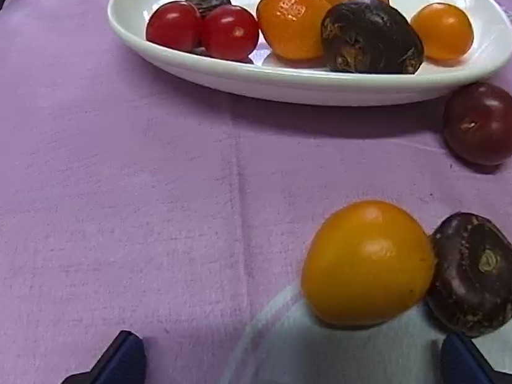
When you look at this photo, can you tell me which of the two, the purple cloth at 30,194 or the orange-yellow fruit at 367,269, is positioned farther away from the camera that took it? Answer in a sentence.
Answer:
Given the purple cloth at 30,194 and the orange-yellow fruit at 367,269, the farther one from the lens is the purple cloth.
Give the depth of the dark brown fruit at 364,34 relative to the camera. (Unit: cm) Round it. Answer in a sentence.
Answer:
The dark brown fruit at 364,34 appears at a camera distance of 14 cm.
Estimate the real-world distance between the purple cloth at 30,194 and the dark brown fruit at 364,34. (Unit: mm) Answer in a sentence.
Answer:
The dark brown fruit at 364,34 lies at a distance from the purple cloth at 30,194 of about 163 mm.
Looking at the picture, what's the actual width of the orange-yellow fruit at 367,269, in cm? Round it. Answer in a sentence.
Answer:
The real width of the orange-yellow fruit at 367,269 is roughly 4 cm.
